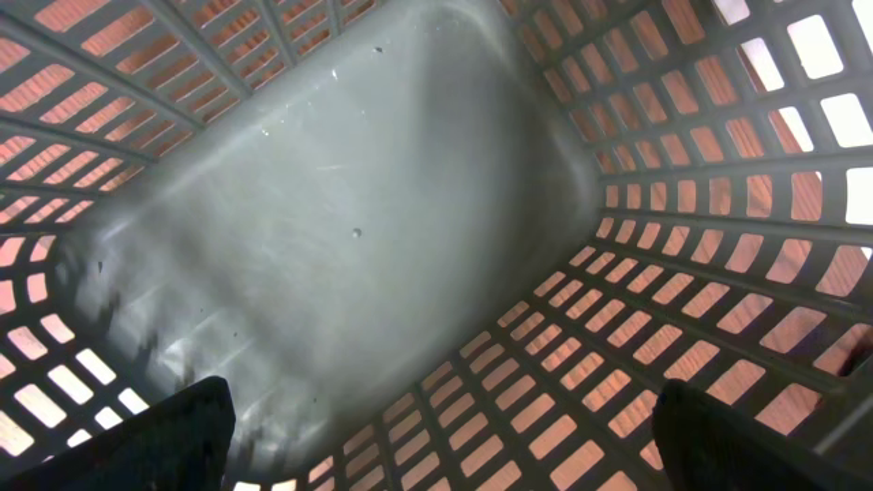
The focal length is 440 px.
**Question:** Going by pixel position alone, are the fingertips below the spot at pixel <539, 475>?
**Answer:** No.

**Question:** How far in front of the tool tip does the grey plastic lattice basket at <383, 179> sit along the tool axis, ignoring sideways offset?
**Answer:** 24.5 centimetres.

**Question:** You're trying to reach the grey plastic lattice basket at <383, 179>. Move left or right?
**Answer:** Left.

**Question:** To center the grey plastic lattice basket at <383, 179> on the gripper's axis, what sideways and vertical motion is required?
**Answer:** Left 4.1 centimetres, down 2.7 centimetres.

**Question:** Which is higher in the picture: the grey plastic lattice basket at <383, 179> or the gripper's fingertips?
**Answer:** The grey plastic lattice basket at <383, 179>.

